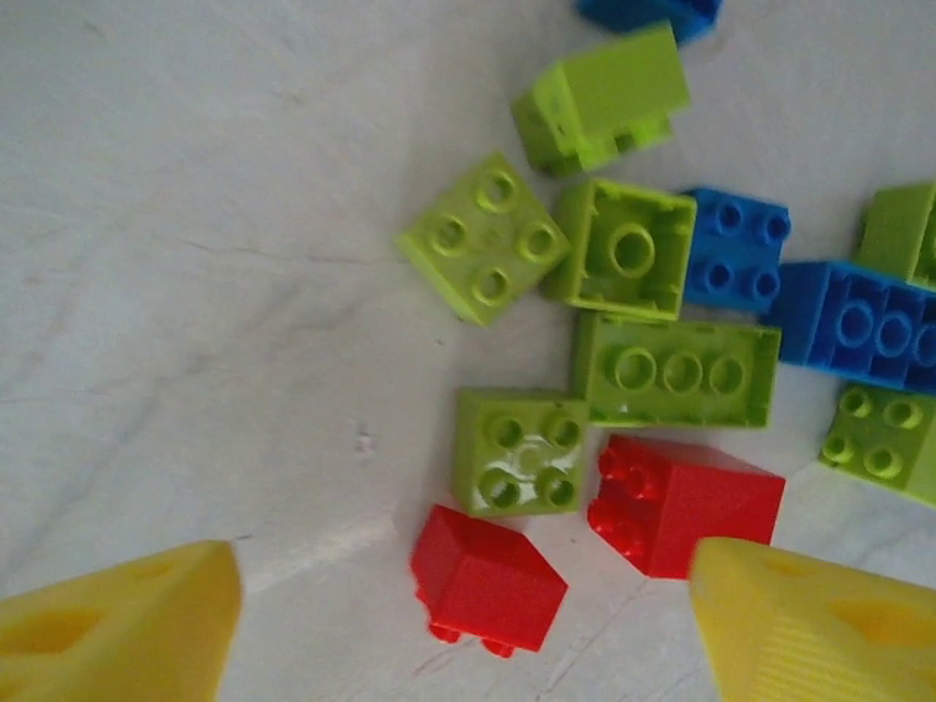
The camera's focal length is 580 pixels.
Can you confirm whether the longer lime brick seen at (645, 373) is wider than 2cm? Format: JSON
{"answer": true}
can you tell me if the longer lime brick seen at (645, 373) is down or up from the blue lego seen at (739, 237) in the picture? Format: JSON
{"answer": "down"}
